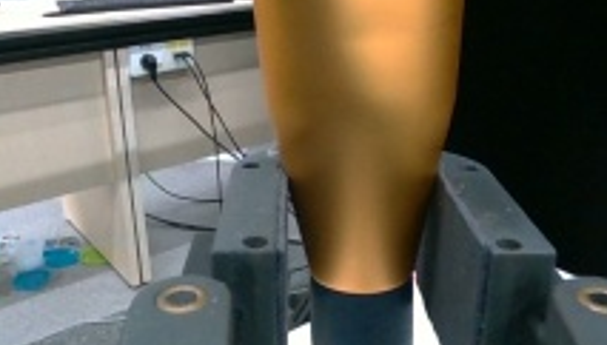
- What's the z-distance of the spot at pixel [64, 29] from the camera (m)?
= 0.93
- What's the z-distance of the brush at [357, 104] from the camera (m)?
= 0.09
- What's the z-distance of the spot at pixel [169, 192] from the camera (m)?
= 2.26
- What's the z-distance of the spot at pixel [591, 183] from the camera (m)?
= 1.07
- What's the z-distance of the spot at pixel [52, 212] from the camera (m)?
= 2.12
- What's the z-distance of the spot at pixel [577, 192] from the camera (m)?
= 1.09
